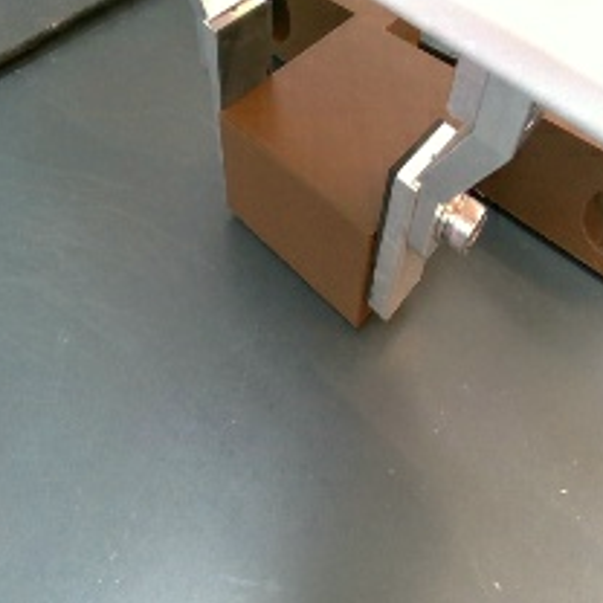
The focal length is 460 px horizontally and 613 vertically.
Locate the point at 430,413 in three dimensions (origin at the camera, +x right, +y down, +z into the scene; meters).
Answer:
(0.036, 0.023, 0.129)

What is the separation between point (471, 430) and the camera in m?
0.126

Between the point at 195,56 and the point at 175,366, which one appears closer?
the point at 175,366

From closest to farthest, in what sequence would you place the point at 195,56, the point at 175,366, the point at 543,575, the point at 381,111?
the point at 543,575
the point at 175,366
the point at 381,111
the point at 195,56

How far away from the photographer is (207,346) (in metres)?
0.137

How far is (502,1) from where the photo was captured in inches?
2.50

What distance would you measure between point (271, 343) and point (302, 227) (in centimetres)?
3.1

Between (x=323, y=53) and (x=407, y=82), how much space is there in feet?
0.111

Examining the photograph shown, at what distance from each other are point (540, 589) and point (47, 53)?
0.259 metres

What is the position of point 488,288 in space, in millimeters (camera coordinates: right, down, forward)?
(61, -3, 152)

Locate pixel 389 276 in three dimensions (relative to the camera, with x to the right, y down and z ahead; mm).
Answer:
(25, -5, 133)

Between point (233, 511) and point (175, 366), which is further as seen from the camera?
point (175, 366)

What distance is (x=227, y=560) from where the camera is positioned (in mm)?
107

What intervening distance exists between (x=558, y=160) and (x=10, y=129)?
0.219 meters

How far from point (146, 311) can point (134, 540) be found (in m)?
0.055

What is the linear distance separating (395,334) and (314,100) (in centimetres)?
6.9

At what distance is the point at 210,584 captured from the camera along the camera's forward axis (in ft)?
0.344

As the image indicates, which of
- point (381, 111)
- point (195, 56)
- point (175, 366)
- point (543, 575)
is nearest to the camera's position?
point (543, 575)

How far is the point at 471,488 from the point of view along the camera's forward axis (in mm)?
118

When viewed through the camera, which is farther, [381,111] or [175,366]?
[381,111]

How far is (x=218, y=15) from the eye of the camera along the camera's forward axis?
0.146 m

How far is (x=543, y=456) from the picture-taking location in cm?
12.3

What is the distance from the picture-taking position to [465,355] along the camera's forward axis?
0.454 ft
